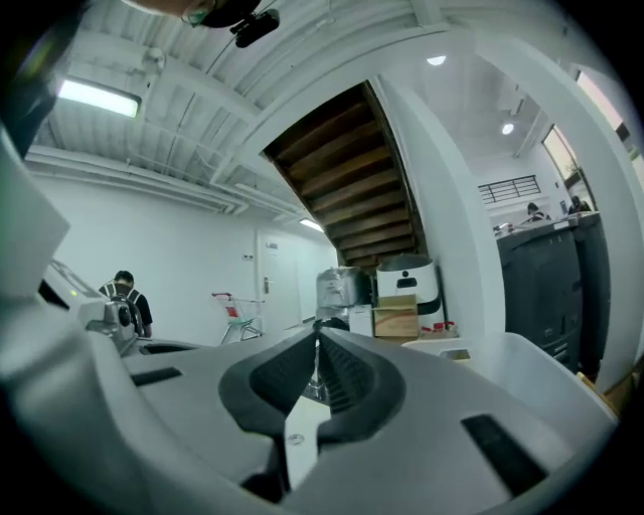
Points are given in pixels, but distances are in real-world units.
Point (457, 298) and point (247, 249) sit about 9.5 ft from each other.
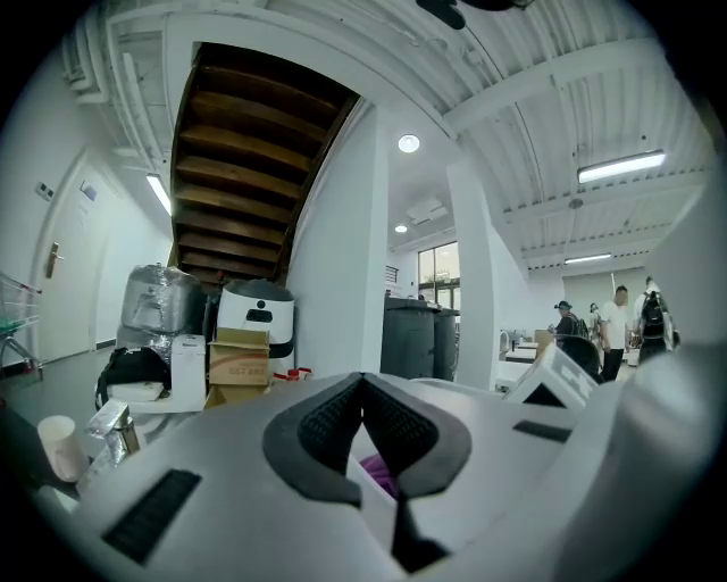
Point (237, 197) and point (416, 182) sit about 16.1 ft from each other.
